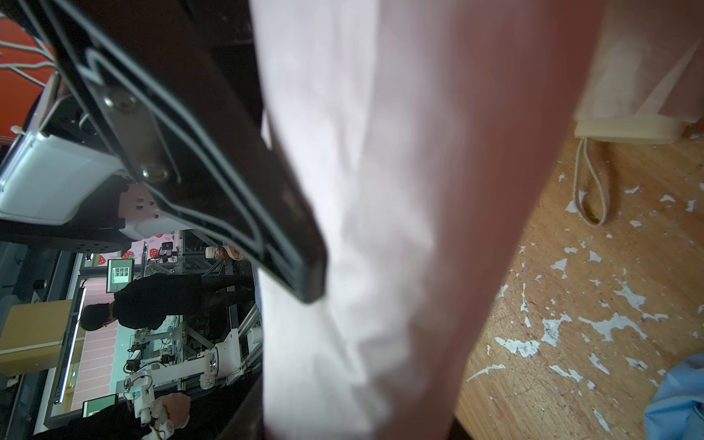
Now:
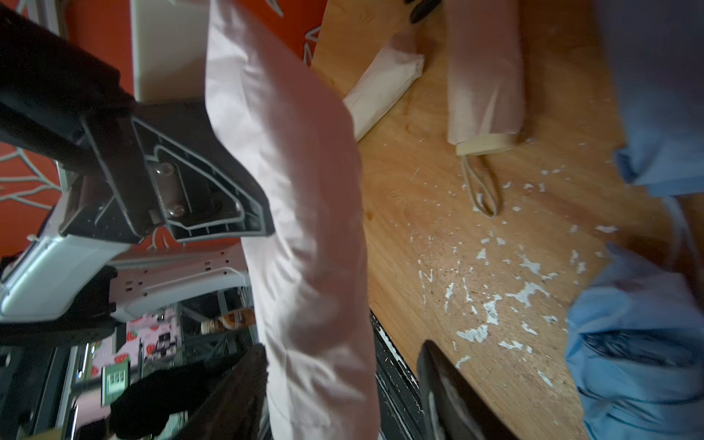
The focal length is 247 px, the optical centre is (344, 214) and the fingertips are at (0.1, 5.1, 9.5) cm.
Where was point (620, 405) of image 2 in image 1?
out of view
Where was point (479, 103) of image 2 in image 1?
[655, 66]
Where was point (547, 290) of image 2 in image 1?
[645, 331]
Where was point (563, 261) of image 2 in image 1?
[685, 305]
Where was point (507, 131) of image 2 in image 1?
[684, 116]
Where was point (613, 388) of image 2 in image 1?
out of view
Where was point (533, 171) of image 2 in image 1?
[684, 180]
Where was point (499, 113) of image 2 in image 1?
[683, 86]
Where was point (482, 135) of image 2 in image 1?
[641, 115]
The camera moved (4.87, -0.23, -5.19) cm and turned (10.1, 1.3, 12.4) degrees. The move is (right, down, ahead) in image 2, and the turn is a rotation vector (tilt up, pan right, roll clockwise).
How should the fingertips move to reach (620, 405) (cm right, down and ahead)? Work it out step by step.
Match in image 1: out of view, so can't triangulate
Depth by eye ≈ 15.8 cm
Right of the camera ≈ 17.7 cm
Down from the camera ≈ 11.4 cm
From the fingertips = (right, down, depth) − fingertips = (17.7, 11.4, 15.8) − (0.1, 5.1, 9.5) = (17.6, 6.3, 6.3) cm
Is that point where the fingertips would close? no
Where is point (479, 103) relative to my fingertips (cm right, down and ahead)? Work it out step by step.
Match in image 1: (655, 66)
Lens distortion: small
With the camera's turn undone = (655, 66) rotated by (-10.1, -1.3, -12.4) degrees = (582, 70)
Disparity in x = 582 − 479 = 103 px
Pixels from centre = 582 − 344 = 238 px
Depth = (focal length × move right − pixels from centre × move ahead) ÷ disparity = (247 × 4.87 − 238 × (-5.19)) ÷ 103 = (1202.89 − (-1235.22)) ÷ 103 = 2438.11 ÷ 103 = 23.7 cm
Right of the camera ≈ 13.0 cm
Down from the camera ≈ -10.0 cm
From the fingertips = (right, down, depth) − fingertips = (13.0, -10.0, 23.7) − (0.1, 5.1, 9.5) = (12.9, -15.1, 14.2) cm
Is that point where the fingertips would close? no
